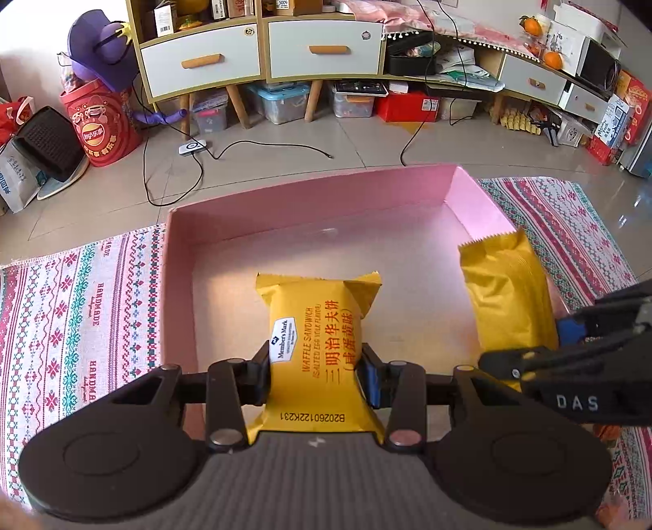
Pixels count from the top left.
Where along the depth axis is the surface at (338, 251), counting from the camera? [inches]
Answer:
9.5 inches
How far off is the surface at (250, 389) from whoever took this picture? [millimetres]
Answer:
103 millimetres
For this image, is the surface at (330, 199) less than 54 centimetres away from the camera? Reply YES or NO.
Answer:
YES
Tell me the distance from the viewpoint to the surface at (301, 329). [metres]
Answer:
0.128 metres
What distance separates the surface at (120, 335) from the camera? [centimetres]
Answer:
19.3 centimetres
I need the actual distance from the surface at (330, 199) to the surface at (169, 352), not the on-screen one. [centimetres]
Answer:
16.6 centimetres
